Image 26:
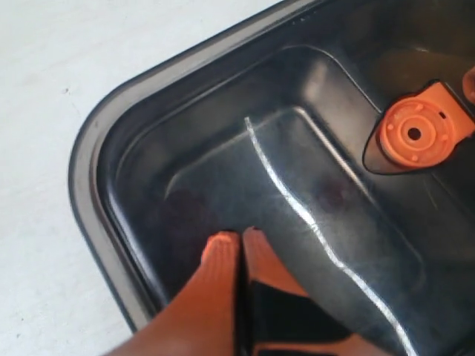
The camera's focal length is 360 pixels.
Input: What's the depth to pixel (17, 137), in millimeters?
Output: 199
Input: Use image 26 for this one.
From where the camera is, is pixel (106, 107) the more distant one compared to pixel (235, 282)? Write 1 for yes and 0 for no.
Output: 1
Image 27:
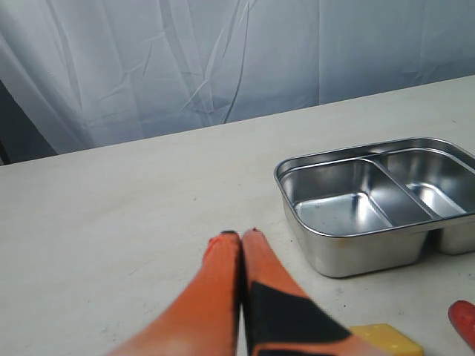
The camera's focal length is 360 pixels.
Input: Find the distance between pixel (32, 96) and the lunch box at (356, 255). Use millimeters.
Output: 612
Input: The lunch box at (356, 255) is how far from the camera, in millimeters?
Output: 325
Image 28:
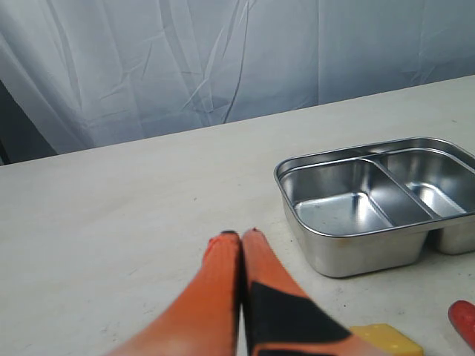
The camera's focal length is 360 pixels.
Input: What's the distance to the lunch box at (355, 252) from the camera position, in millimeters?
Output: 322
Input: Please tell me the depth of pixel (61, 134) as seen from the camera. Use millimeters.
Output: 702
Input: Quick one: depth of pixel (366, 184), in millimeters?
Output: 444
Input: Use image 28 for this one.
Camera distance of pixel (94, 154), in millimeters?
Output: 627
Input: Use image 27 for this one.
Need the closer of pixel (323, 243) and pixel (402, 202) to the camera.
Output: pixel (323, 243)
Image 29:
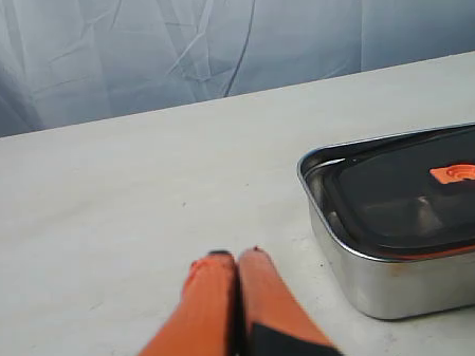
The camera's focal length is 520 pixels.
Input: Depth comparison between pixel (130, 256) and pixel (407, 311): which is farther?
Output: pixel (130, 256)
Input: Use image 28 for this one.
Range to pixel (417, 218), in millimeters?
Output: 358
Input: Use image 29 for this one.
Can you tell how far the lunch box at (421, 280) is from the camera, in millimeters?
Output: 324
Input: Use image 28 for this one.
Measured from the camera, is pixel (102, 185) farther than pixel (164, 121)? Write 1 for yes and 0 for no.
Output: 0
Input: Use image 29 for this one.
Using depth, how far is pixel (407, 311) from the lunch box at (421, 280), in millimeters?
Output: 27
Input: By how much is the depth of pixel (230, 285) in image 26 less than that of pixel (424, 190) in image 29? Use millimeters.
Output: 262
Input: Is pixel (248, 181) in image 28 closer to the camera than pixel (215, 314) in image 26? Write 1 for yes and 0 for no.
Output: 0
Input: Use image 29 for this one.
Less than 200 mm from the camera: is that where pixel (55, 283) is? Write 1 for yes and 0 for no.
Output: 0
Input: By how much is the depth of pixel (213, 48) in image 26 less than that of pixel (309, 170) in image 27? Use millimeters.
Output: 277
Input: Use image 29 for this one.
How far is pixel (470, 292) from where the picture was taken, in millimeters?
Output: 337
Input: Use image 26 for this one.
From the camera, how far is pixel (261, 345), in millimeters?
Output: 61
